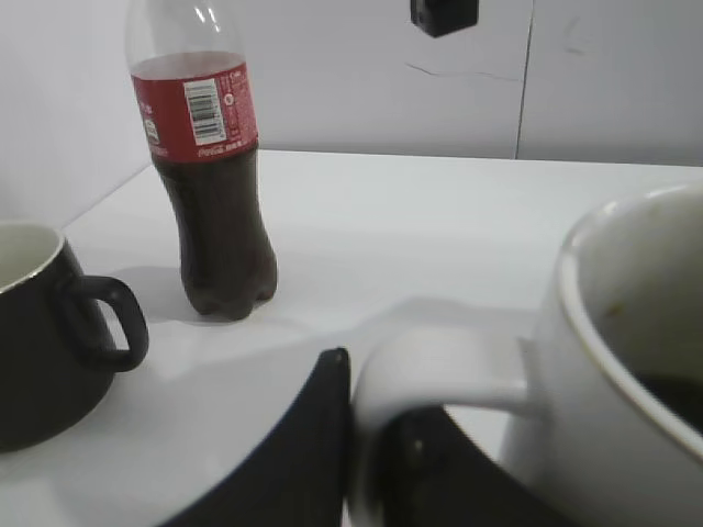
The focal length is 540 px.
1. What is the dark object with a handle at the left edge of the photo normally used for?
It is normally used for drinking beverages such as coffee or tea.
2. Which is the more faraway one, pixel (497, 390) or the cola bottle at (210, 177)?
cola bottle at (210, 177)
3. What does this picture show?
A white surface holds a dark mug, a plastic bottle of dark soda with a red label, and a white mug close to the camera, with black gripper parts at the bottom edge.
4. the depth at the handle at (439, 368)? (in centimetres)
8.4
